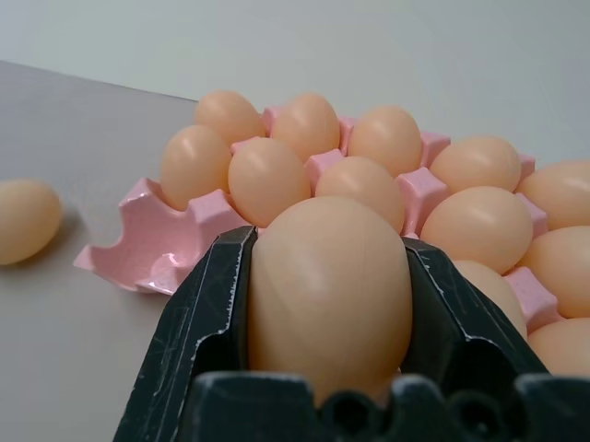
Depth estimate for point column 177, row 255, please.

It's 17.8 centimetres away.

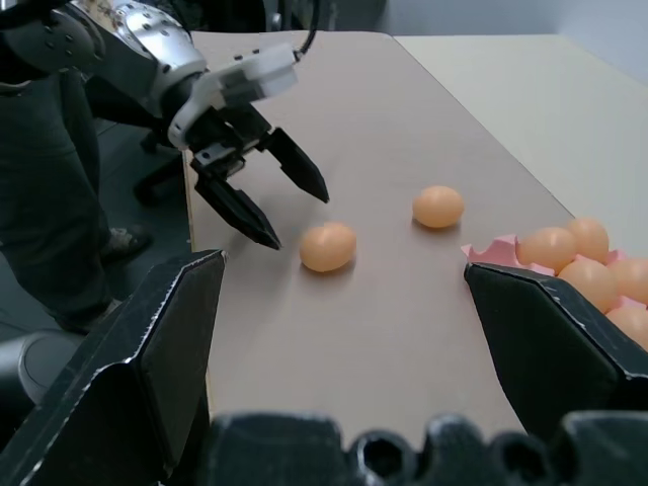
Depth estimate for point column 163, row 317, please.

It's 6.3 centimetres away.

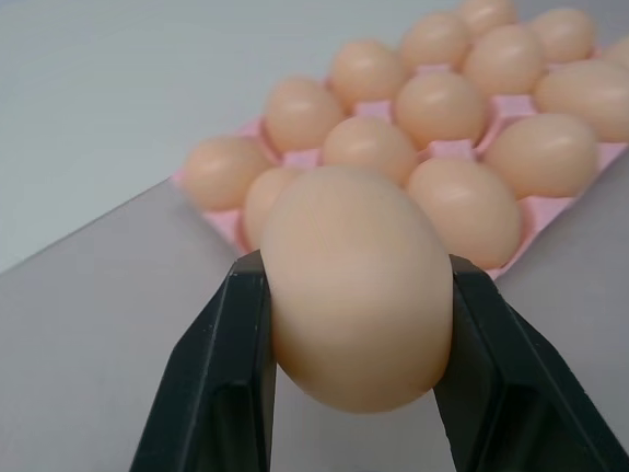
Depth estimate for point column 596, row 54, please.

It's 23.4 centimetres away.

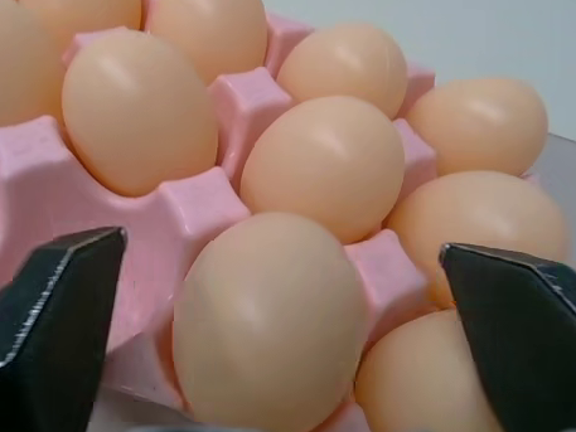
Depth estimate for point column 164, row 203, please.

It's 11.6 centimetres away.

